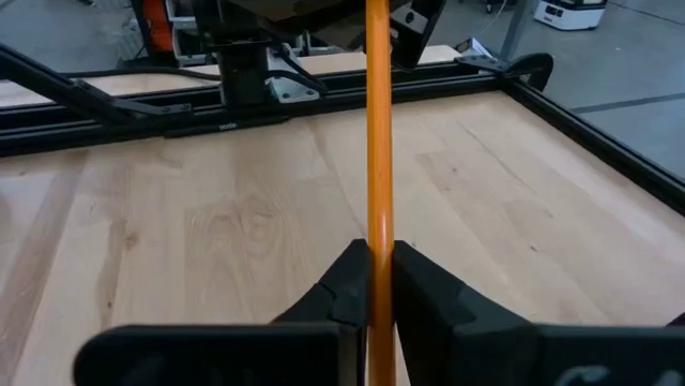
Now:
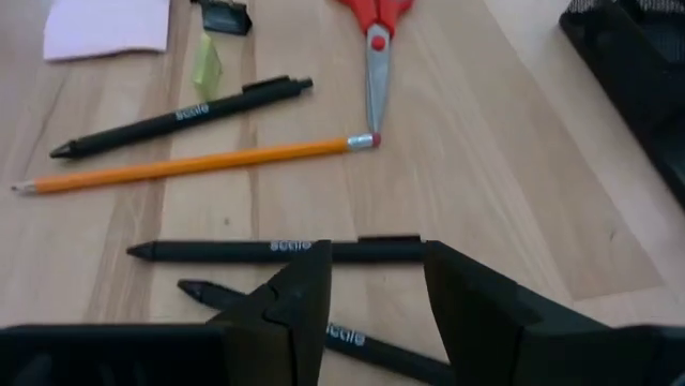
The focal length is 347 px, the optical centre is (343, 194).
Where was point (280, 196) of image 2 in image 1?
out of view
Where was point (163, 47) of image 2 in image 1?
out of view
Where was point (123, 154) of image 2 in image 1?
out of view
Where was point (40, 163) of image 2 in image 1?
out of view
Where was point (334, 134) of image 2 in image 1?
out of view
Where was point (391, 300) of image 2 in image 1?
out of view
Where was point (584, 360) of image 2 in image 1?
on the gripper
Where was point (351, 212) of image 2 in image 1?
out of view
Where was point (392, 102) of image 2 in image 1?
out of view
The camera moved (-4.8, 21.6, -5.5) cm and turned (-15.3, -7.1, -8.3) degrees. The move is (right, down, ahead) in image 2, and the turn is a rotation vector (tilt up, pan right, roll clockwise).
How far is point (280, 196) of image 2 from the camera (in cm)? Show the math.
Match in image 1: out of view, so can't triangulate
Estimated depth ≈ 17.7 cm
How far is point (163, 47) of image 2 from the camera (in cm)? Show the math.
Match in image 1: out of view, so can't triangulate
Estimated depth ≈ 23.2 cm
